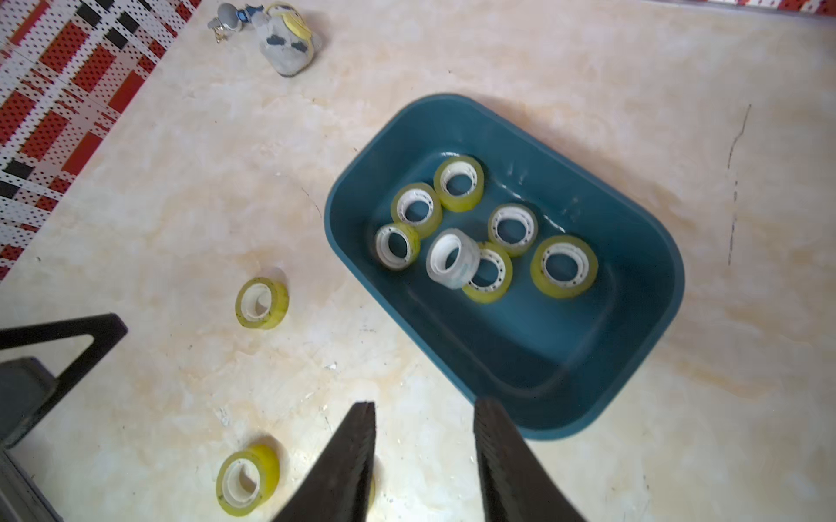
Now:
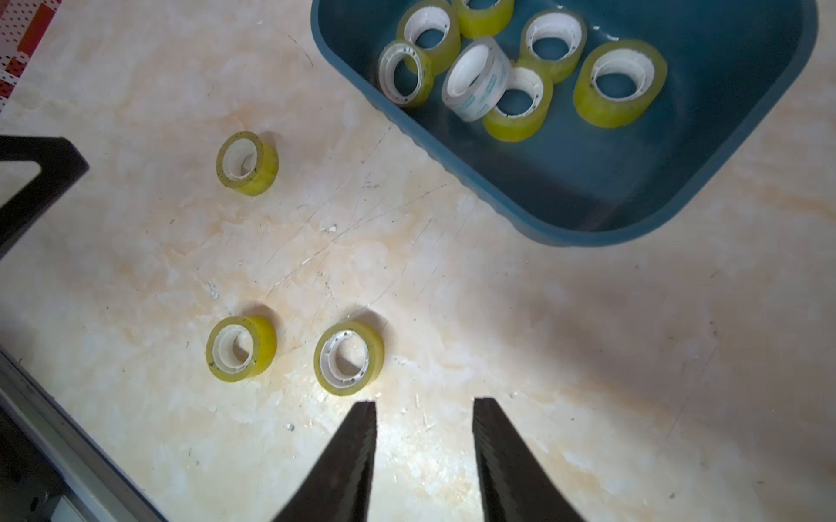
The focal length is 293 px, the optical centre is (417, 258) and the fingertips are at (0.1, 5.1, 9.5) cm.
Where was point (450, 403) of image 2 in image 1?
out of view
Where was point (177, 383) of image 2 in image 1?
[184, 509]
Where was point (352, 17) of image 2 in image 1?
[355, 203]
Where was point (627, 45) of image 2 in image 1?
[568, 240]
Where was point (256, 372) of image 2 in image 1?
[259, 504]
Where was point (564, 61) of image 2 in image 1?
[520, 246]
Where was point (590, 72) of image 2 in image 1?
[542, 256]
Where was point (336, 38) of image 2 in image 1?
[341, 220]
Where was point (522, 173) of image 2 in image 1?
[492, 331]
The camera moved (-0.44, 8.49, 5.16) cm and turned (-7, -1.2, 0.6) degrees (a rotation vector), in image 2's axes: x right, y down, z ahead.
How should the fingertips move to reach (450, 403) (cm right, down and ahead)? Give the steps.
Same point in image 1: out of view, so can't triangulate
Depth by eye ≈ 19.9 cm
Right of the camera ≈ 2.2 cm
Down from the camera ≈ 9.2 cm
Offset = (right, down, depth) − fingertips = (2.2, 9.2, 19.9) − (0.1, 5.1, 9.5) = (2.1, 4.1, 10.4) cm
Would closing now pinch that exact spot? no
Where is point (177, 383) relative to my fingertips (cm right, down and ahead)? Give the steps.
Same point in image 1: (184, 509)
Lens distortion: small, but non-square pixels can throw off triangulation
Depth by eye ≈ 24.6 cm
Right of the camera ≈ -20.2 cm
Down from the camera ≈ 9.8 cm
Offset = (right, down, depth) − fingertips = (-20.2, 9.8, 24.6) − (0.1, 5.1, 9.5) = (-20.3, 4.7, 15.1) cm
Would closing now pinch that exact spot? no
